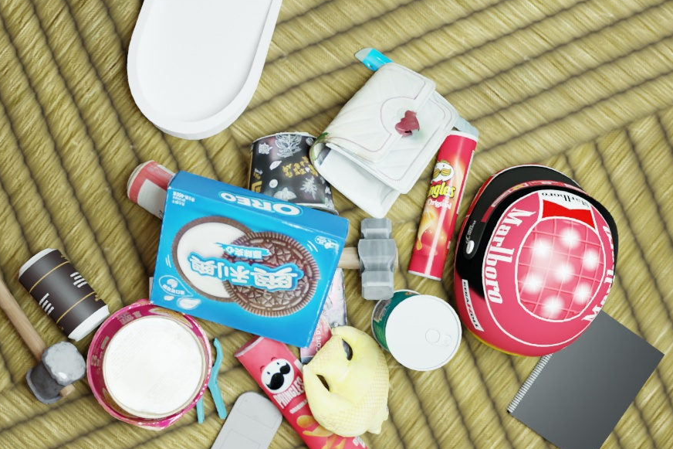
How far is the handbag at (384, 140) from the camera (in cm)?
98.0
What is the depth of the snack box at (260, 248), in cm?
95.5
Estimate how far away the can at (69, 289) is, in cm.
102.6
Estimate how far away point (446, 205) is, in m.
1.018
